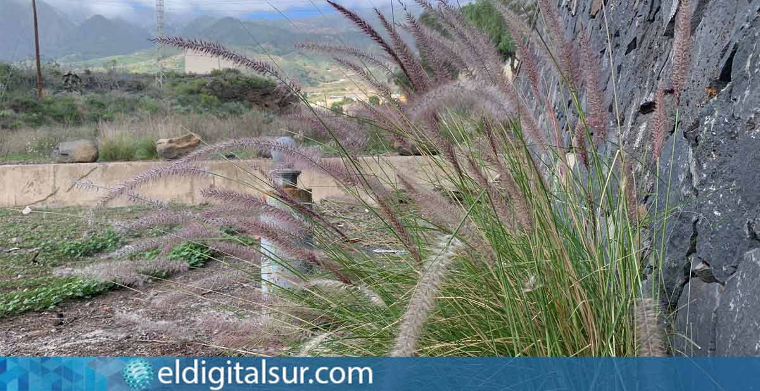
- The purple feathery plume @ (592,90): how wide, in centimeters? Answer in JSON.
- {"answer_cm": 2.9}
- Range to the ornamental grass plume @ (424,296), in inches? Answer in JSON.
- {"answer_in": 62.3}
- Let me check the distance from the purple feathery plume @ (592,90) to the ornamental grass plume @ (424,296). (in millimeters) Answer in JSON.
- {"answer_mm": 676}
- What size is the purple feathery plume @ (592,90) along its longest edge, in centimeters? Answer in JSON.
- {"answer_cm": 23.7}
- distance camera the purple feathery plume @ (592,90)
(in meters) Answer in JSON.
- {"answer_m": 2.001}
